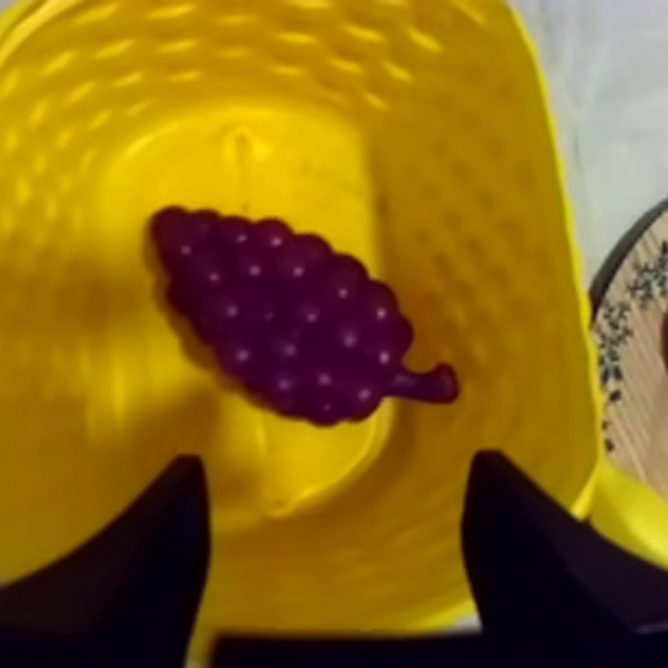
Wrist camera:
(1) Teleop here, how wide is the grapes at pixel (292,340) so I can set the jaws? Give it in centimeters.
Solution: 6.6 centimeters.
(2) How long do you think the grapes at pixel (292,340) is? Give it in centimeters.
Solution: 11.7 centimeters.
(3) I'd like the distance from the camera to the grapes at pixel (292,340). Give it in centimeters.
Solution: 25.1 centimeters.
(4) What's the distance to the basket at pixel (27,215) from the camera position? Give it in centimeters.
Solution: 23.1 centimeters.
